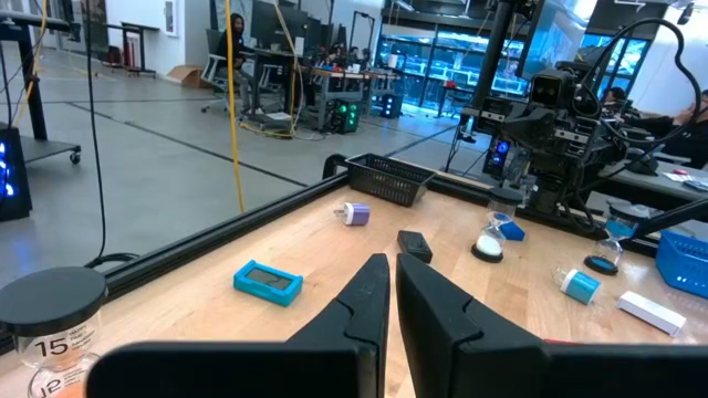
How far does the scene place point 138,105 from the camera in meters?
4.179

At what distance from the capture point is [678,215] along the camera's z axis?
595mm

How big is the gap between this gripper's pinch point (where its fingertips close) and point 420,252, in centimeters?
37.1

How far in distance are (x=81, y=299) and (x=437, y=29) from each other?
485.3cm

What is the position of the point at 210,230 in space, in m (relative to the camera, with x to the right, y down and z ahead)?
(-0.174, 0.033, 0.426)

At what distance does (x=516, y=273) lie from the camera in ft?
1.608

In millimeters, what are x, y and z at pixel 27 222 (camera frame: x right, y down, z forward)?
(-1596, 96, 1717)

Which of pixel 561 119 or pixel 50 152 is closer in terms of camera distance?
pixel 561 119

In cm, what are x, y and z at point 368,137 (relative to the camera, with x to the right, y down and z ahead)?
(14.9, -80.7, 443.7)

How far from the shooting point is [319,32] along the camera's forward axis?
160.90 inches

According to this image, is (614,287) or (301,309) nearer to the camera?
(301,309)

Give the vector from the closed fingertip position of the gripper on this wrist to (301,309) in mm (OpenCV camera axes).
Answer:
(-64, 85, 241)

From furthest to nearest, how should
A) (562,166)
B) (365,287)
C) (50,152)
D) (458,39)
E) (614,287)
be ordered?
1. (458,39)
2. (50,152)
3. (562,166)
4. (614,287)
5. (365,287)

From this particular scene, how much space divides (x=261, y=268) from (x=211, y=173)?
8.273 feet

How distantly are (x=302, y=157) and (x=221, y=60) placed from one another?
165.6cm

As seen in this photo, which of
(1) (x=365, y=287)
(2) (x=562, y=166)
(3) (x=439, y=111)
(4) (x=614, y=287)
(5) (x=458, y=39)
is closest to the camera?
(1) (x=365, y=287)

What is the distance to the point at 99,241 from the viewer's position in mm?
1668

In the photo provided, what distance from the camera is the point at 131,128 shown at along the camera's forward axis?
11.078ft

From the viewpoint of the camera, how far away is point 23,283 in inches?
7.14

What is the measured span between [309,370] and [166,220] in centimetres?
215.8

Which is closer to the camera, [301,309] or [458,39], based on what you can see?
[301,309]

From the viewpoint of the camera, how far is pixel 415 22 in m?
4.420

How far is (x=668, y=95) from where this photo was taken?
10.769ft

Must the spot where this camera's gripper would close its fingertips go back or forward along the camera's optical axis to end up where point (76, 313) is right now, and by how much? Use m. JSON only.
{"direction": "forward", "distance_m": 0.066}

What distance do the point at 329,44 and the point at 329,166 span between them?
3.918 meters

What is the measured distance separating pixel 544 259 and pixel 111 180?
8.348ft

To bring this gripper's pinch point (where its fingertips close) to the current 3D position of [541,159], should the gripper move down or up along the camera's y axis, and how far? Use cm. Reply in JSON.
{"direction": "up", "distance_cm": 10.1}
